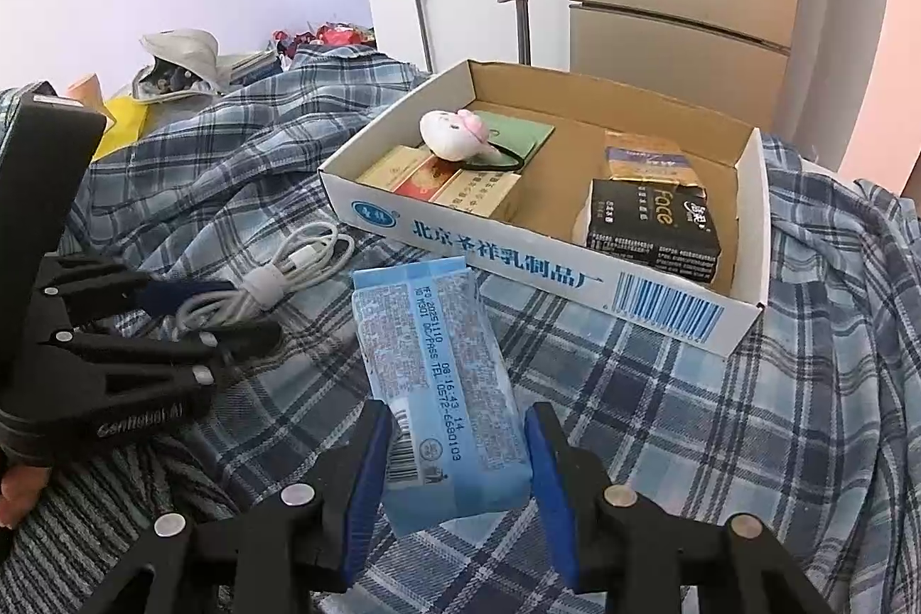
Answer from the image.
Given a 70 mm finger opening, is the light blue tissue pack located at (447, 394) narrow enough? (Y/N)
Y

If the light blue tissue pack located at (447, 394) stays put, which way does the striped grey cloth located at (134, 501) go to reach it, right or left?
Right

How does the light blue tissue pack located at (447, 394) compare with the black tissue pack located at (653, 224) in distance from the camera? Answer closer or farther.
Closer

To get to the striped grey cloth located at (134, 501) in this view, which way must the black tissue pack located at (653, 224) slide, left or right?
Left

From where the camera sits, is the black tissue pack located at (653, 224) closer or farther than the striped grey cloth located at (134, 501)?
Farther

